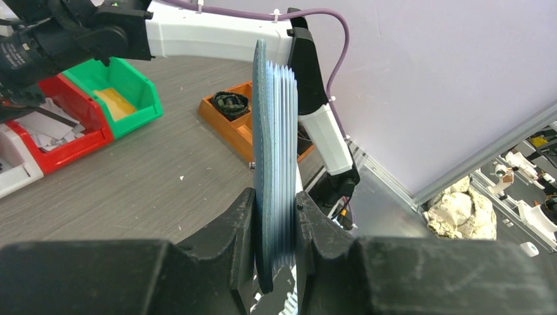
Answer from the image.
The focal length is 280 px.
depth of pixel [287, 39] - 35.2 cm
camera-to-pixel [173, 99] distance - 67.7 cm
pixel [24, 292] depth - 3.0 cm
